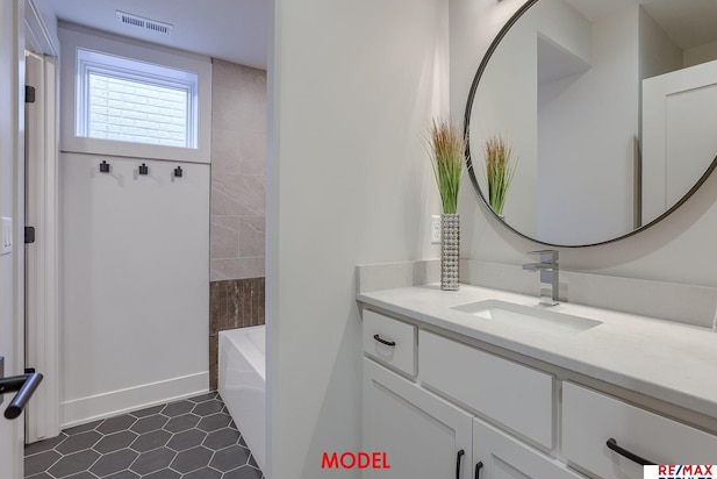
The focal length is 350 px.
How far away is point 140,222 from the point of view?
2.36 meters

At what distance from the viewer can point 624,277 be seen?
114cm

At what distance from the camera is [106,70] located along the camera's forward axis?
238 cm

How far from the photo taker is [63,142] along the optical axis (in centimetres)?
211

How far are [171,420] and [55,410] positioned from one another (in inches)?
25.1

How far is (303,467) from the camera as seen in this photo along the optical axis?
49.9 inches

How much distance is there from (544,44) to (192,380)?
2884 mm

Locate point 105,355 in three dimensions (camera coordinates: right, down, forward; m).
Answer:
(-1.66, 0.76, 2.27)

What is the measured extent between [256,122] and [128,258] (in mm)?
1354

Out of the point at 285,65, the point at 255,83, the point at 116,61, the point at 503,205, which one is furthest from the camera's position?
the point at 255,83

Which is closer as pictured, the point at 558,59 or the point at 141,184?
the point at 558,59

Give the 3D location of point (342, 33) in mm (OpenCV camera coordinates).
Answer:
(-62, -789, 1326)

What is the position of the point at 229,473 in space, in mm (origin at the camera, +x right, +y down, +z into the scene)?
(-638, 1157, 1719)

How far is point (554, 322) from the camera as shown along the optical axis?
1.14m

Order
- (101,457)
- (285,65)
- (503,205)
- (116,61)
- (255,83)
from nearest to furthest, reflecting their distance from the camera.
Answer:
(285,65)
(503,205)
(101,457)
(116,61)
(255,83)

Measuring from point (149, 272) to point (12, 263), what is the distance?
1.24 meters

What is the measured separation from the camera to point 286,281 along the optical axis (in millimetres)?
1226

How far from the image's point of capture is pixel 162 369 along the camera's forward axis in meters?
2.44

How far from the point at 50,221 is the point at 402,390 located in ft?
7.12

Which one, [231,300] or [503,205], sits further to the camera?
[231,300]

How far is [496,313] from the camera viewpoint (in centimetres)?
129

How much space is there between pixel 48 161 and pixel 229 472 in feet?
6.48

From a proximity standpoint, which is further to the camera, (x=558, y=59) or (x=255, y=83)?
(x=255, y=83)
